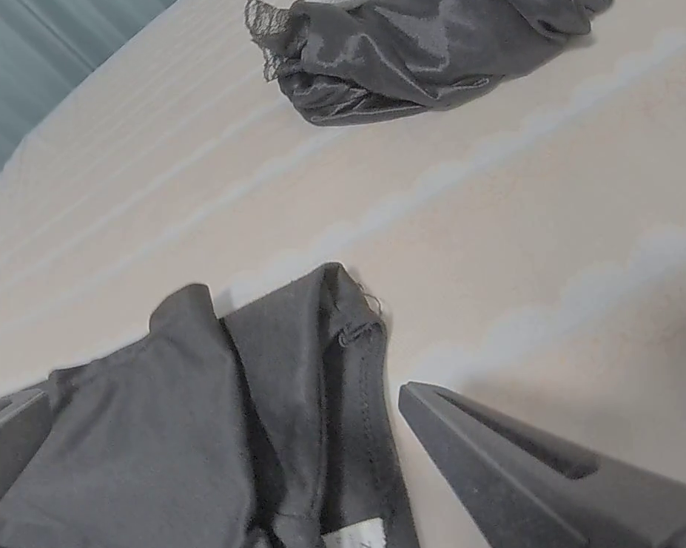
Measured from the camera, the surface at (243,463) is 13.6cm away.
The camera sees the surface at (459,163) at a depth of 18.2cm.
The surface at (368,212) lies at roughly 19.2cm from the camera.
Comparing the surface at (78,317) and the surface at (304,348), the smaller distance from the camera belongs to the surface at (304,348).
